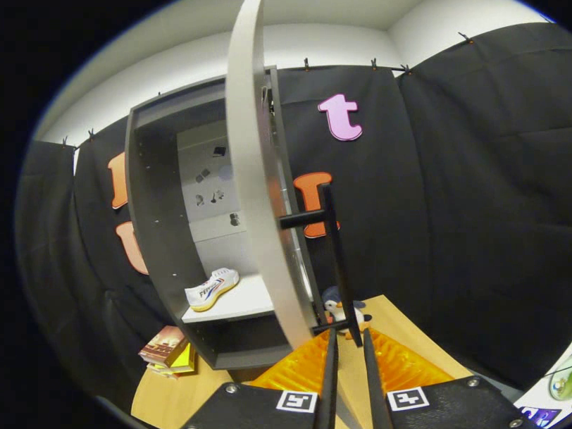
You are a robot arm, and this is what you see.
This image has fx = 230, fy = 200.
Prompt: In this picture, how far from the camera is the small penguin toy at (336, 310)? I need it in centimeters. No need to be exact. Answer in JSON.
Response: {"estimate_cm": 64}

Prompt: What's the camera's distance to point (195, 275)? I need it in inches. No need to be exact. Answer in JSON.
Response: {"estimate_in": 25}

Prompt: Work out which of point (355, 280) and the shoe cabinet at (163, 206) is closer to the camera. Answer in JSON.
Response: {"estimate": "shoe cabinet at (163, 206)"}

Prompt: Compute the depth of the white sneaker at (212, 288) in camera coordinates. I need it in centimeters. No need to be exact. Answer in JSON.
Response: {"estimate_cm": 53}

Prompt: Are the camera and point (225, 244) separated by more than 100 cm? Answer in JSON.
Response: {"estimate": false}

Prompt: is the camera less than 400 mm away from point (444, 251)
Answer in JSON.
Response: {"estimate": false}

